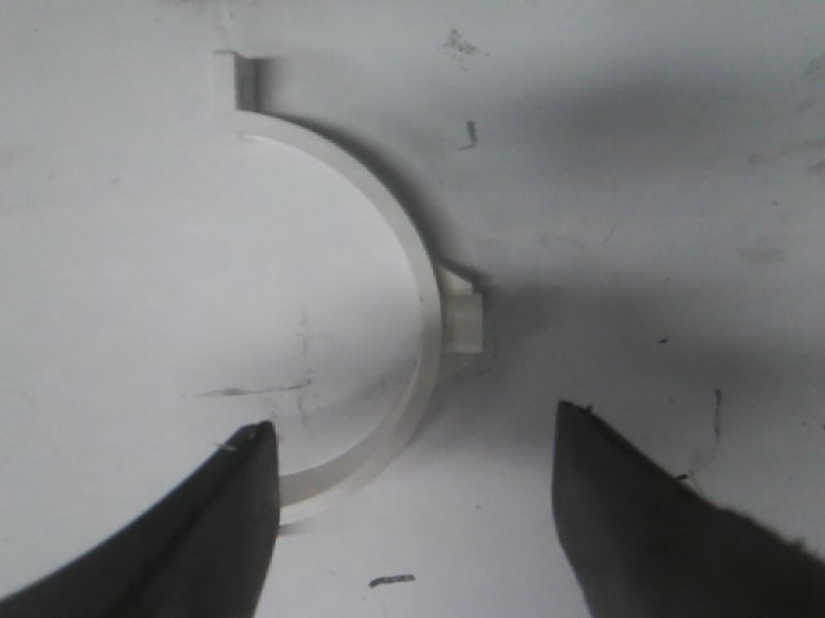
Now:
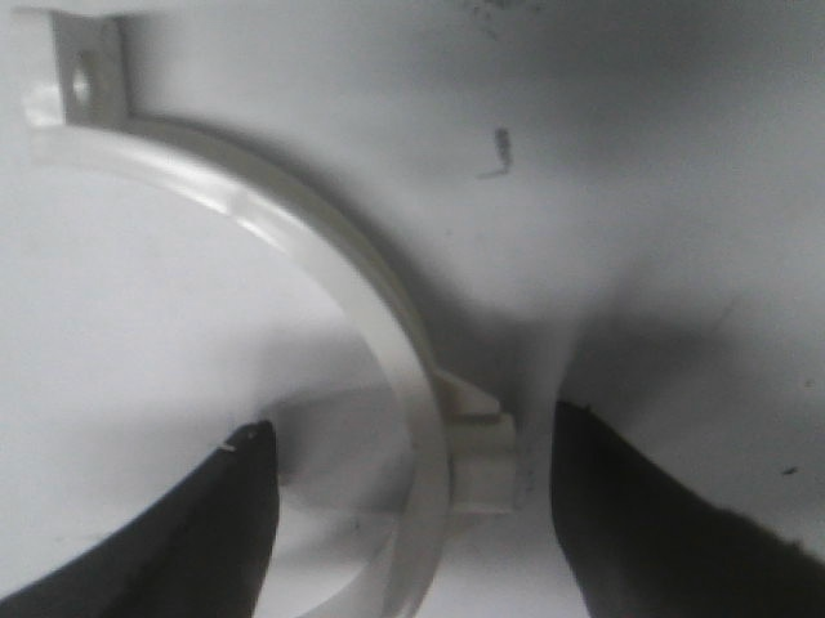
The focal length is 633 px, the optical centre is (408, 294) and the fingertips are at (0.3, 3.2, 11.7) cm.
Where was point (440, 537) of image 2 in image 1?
[436, 369]
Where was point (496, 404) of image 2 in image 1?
[471, 287]
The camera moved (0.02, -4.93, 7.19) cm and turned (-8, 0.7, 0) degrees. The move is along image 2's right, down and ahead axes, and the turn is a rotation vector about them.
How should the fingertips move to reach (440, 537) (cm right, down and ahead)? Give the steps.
Match in image 1: (436, 369)
Lens distortion: small
Without the rotation = (436, 369) rotated by (8, -0.7, 0) degrees = (428, 280)
Disparity in y = 280 - 537 = -257 px
Pixels from centre = 280 - 294 = -14 px
Depth = (focal length × move down - pixels from centre × move ahead) / disparity = (633 × (-4.93) - (-14) × 7.19) / (-257) = (-3120.69 - (-100.66)) / (-257) = -3020.03 / (-257) = 11.8 cm
Right of the camera = (x - centre x) × depth / focal length = (440 - 408) × 11.8 / 633 = 0.6 cm
Down from the camera = (y - centre y) × depth / focal length = (537 - 294) × 11.8 / 633 = 4.5 cm
From the fingertips = (right, down, depth) - fingertips = (0.6, 4.5, 11.8) - (0.3, 3.2, 11.7) = (0.3, 1.3, 0.1) cm
Is that point where the fingertips would close? maybe
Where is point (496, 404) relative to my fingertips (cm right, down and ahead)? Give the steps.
Match in image 1: (471, 287)
Lens distortion: small
Without the rotation = (471, 287) rotated by (8, -0.7, 0) degrees = (464, 198)
Disparity in y = 198 - 404 = -206 px
Pixels from centre = 198 - 294 = -96 px
Depth = (focal length × move down - pixels from centre × move ahead) / disparity = (633 × (-4.93) - (-96) × 7.19) / (-206) = (-3120.69 - (-690.24)) / (-206) = -2430.45 / (-206) = 11.8 cm
Right of the camera = (x - centre x) × depth / focal length = (496 - 408) × 11.8 / 633 = 1.6 cm
Down from the camera = (y - centre y) × depth / focal length = (404 - 294) × 11.8 / 633 = 2.1 cm
From the fingertips = (right, down, depth) - fingertips = (1.6, 2.1, 11.8) - (0.3, 3.2, 11.7) = (1.3, -1.1, 0.1) cm
Is that point where the fingertips would close? maybe
